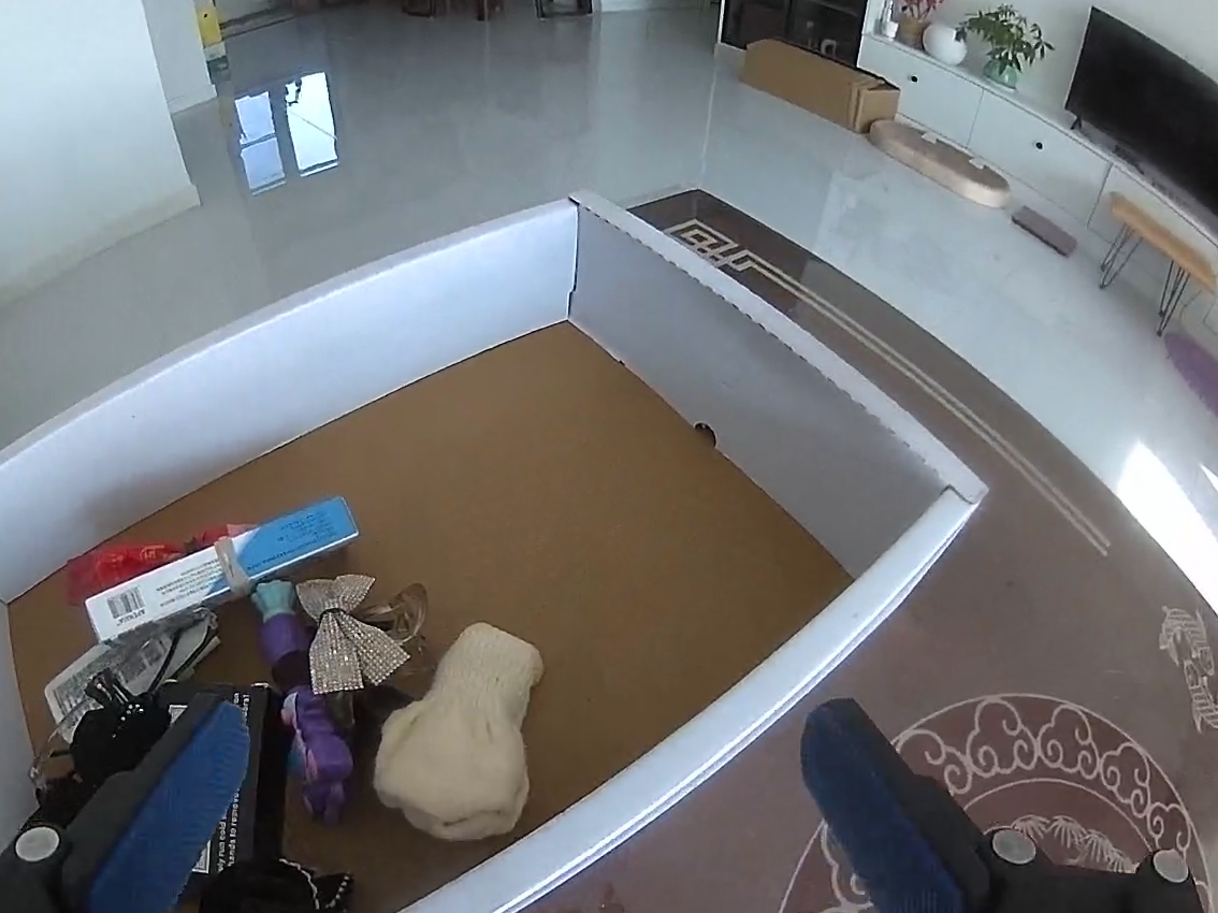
In terms of distance to the camera, which is greater: the cream knitted glove at (451, 759) or the box at (809, 81)?
[A] the box
[B] the cream knitted glove
A
How wide should I open the fingers to get around the cream knitted glove at (451, 759)?
[A] 5.6 centimetres
[B] 3.9 centimetres
A
